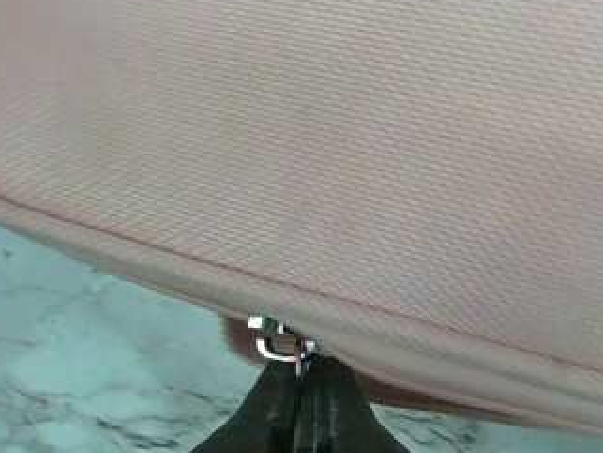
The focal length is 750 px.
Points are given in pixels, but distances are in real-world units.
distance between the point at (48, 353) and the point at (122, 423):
0.03 m.
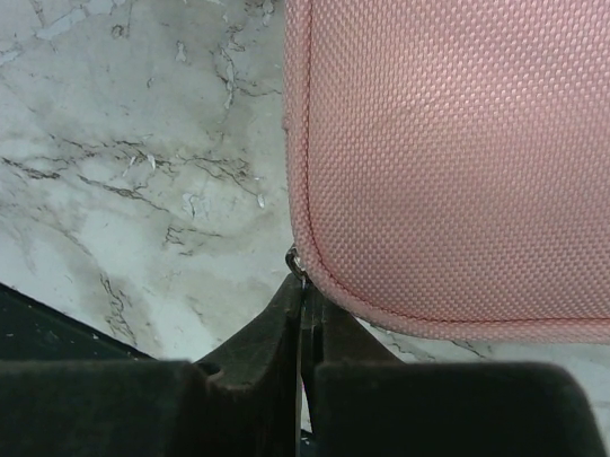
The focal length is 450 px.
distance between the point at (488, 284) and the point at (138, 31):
0.18 m.
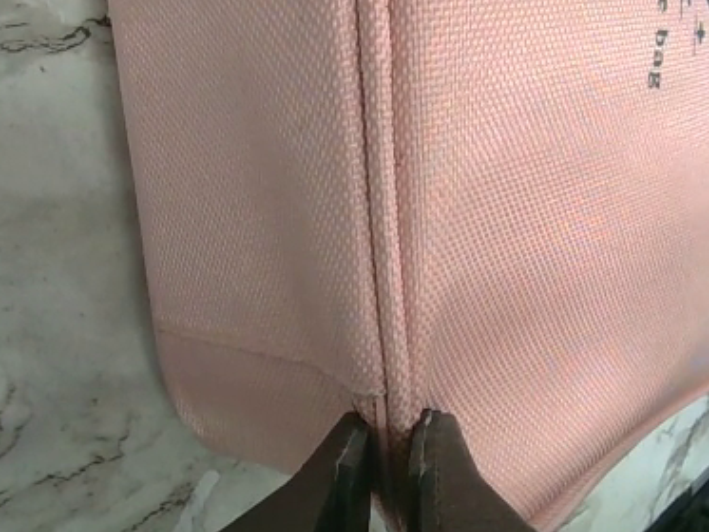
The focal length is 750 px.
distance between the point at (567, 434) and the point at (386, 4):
0.11 m.
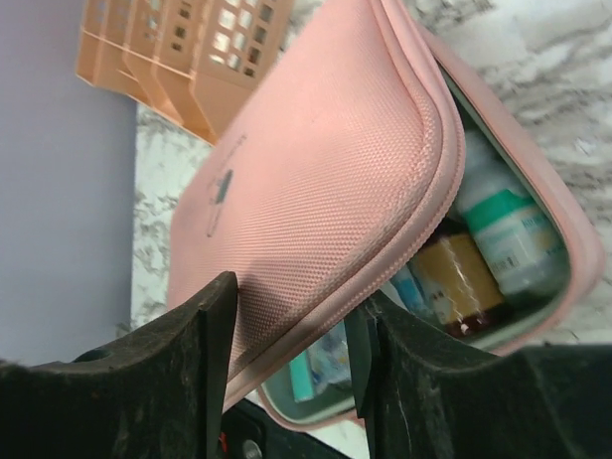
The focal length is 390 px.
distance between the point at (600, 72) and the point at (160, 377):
0.29 m.
